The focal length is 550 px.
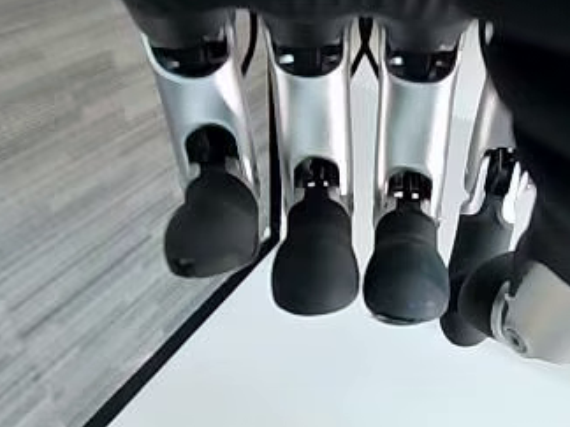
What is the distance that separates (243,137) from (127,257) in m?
1.116

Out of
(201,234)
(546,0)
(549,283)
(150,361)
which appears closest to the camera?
(546,0)

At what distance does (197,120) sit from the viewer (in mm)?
138

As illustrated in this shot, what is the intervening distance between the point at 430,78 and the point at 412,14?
0.051 m

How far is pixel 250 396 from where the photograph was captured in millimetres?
1214

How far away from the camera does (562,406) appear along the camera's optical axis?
43.25 inches

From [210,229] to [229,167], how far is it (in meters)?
0.016

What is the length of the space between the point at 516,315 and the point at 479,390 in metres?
1.173

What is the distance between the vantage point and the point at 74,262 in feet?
3.651

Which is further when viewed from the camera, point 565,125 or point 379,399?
point 379,399

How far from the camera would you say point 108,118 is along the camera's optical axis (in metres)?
1.116

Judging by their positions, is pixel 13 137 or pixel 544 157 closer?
pixel 544 157

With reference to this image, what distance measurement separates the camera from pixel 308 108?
0.503ft

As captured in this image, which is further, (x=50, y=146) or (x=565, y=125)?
(x=50, y=146)

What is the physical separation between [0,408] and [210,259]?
106.7cm

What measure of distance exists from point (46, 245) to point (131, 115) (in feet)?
0.932

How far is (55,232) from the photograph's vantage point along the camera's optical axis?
106.6 cm

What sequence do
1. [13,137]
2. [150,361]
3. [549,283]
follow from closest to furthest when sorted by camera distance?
1. [549,283]
2. [13,137]
3. [150,361]

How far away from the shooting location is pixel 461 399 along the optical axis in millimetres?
1143

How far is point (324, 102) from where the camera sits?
0.153 meters

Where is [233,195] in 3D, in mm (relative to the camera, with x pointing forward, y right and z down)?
(140, -12, -4)

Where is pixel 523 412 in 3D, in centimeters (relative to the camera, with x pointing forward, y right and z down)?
(110.1, 52.1, 43.6)

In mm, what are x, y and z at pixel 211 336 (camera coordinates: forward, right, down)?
(1345, -171, 294)
